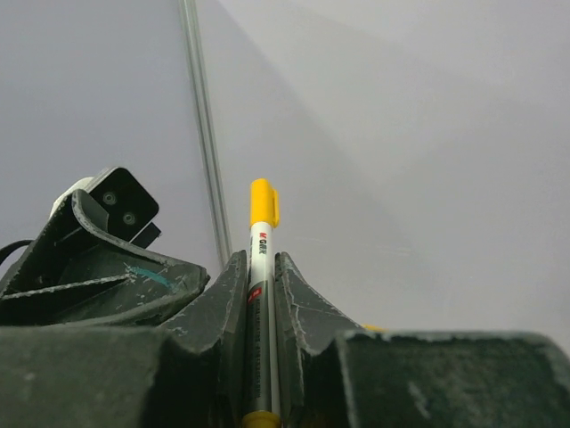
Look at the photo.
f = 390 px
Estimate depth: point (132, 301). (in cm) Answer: 13 centimetres
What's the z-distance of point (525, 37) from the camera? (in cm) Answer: 55 centimetres
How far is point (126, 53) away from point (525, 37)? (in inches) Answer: 29 inches
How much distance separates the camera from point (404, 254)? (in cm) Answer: 75 centimetres
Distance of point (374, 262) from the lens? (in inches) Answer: 31 inches
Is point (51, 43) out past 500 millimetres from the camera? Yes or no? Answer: yes
